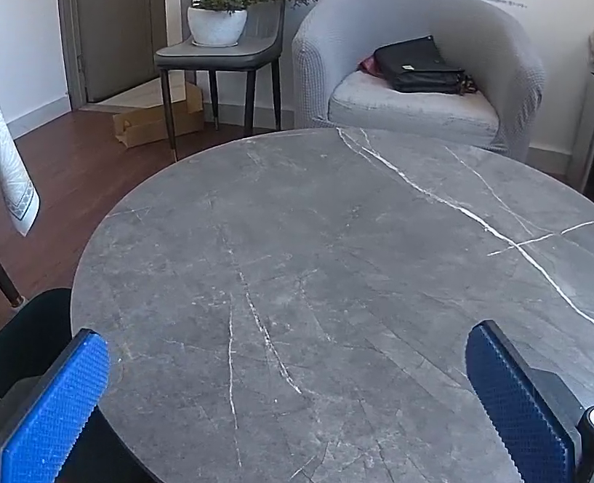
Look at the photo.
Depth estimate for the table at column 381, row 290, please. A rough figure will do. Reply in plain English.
It's about 30 cm away.
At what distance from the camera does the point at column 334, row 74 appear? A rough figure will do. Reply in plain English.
Approximately 121 cm.
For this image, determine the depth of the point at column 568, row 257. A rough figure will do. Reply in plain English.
Around 32 cm.
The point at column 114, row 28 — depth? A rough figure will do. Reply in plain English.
It's roughly 232 cm from the lens.
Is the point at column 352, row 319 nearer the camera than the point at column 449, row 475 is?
no
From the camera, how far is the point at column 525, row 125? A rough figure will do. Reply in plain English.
105 cm or so.
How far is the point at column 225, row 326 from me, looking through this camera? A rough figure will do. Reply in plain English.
The depth is 27 cm.
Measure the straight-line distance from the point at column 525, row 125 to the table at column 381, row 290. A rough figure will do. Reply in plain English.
Just about 99 cm.
